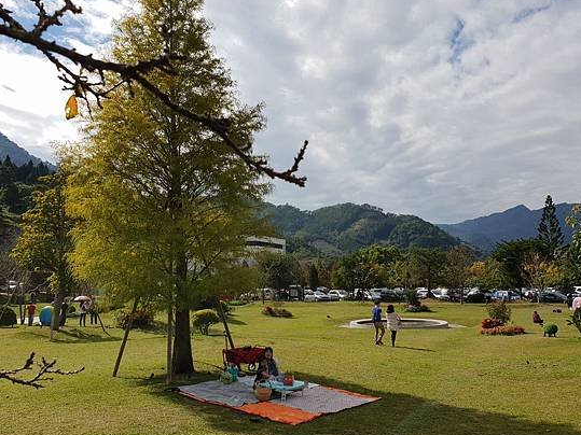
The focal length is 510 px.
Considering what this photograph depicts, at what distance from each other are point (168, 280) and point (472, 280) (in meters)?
52.1

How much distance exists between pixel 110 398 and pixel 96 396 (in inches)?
17.3

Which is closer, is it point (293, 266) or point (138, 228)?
point (138, 228)

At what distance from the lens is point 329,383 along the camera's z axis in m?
13.6

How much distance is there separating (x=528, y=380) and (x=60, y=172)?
23.2m

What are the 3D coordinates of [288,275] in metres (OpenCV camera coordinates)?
(-0.32, 8.25, 72.92)

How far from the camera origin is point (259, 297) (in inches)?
2761

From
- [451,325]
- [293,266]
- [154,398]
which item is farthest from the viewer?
[293,266]

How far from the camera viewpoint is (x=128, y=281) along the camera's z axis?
13091mm

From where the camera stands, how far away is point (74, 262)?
1404 cm

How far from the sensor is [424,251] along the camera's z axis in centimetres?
6421

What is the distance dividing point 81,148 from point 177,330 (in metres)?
5.86

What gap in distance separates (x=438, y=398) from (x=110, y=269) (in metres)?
8.82

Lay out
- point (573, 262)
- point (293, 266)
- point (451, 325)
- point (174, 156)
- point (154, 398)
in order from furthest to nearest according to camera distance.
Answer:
point (293, 266) → point (451, 325) → point (573, 262) → point (174, 156) → point (154, 398)

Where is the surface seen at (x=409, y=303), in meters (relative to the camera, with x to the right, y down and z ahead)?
(10.17, 7.35, 43.79)

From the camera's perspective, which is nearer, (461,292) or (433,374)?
(433,374)

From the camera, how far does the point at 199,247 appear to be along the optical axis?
1369 cm

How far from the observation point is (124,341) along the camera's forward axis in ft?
48.6

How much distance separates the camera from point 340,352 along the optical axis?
1900cm

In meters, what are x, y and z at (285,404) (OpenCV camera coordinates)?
(-0.12, 4.13, 11.25)

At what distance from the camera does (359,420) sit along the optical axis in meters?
10.2

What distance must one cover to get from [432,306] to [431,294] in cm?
1622

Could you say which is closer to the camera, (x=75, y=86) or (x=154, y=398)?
(x=75, y=86)
